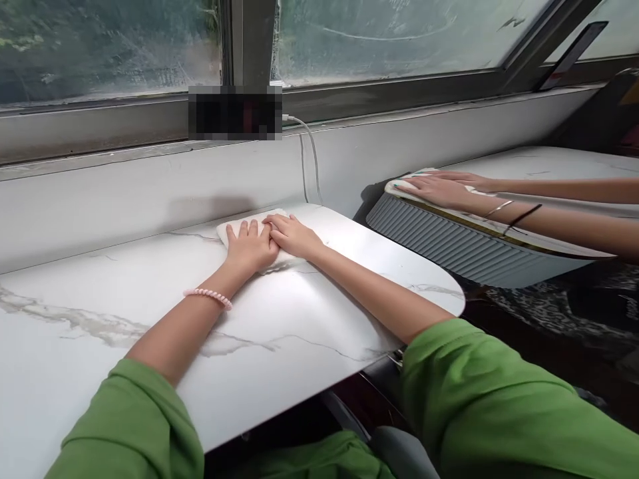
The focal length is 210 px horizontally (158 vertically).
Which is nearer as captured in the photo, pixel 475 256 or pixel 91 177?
pixel 91 177

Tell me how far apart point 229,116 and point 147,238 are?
392 mm

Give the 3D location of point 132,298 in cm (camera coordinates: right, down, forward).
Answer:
(-26.0, 11.6, 23.4)

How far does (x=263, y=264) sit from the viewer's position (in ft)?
1.087

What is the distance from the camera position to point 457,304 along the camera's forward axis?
406 millimetres

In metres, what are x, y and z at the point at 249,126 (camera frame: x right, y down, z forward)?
(-0.144, -0.327, 0.454)

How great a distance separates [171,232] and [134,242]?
80 mm

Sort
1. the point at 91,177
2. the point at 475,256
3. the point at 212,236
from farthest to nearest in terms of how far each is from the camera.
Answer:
the point at 475,256 > the point at 212,236 > the point at 91,177

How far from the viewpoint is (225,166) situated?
0.365 metres

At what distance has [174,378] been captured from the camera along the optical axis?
0.176m

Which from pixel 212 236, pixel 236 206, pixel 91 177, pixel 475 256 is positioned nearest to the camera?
pixel 91 177

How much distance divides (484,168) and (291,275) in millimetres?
823

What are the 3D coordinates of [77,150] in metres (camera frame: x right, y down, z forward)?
(-0.399, -0.214, 0.246)

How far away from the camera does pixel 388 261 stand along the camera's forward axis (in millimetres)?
442

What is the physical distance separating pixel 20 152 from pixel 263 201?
464mm

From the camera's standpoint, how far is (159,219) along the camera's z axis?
347 mm

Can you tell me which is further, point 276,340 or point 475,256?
point 475,256

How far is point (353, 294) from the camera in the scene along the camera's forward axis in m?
0.327

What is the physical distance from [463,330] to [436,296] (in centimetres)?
13.6

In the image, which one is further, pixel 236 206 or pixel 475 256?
pixel 475 256

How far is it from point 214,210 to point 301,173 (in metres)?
0.225

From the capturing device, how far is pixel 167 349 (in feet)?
0.557

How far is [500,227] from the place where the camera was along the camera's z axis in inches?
24.11
